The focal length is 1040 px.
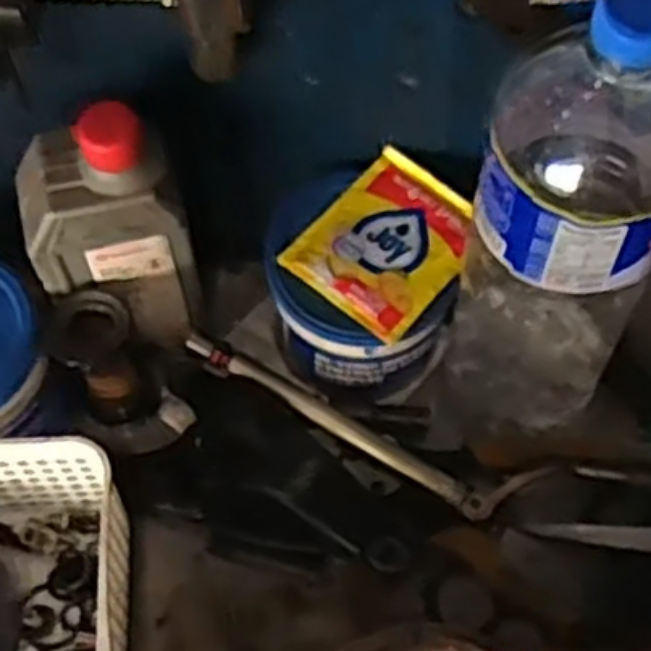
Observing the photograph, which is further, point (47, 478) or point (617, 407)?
point (617, 407)

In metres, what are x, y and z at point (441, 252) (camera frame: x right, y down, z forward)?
(0.062, -0.039, 0.556)

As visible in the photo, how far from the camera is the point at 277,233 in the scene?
565mm

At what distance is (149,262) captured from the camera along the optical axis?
1.819 ft

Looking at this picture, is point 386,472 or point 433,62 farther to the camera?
point 386,472

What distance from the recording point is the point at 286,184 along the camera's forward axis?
0.60 metres

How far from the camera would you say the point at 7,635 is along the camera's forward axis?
0.55 metres

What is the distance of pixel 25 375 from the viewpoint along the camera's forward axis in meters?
0.54

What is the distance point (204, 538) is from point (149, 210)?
0.628ft

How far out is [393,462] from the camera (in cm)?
58.0

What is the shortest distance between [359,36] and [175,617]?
0.32 meters

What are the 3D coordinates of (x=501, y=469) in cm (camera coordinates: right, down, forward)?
(10.1, 8.2, 58.8)

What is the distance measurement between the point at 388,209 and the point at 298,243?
0.05 m

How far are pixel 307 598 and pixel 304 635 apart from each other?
20mm

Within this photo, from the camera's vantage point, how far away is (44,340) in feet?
1.83

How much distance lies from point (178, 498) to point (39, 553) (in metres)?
0.08

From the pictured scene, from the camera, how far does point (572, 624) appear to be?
0.54 metres

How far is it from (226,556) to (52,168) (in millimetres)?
228

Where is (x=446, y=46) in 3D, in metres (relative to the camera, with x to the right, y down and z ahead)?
(0.060, -0.137, 0.516)

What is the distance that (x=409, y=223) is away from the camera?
0.57 m
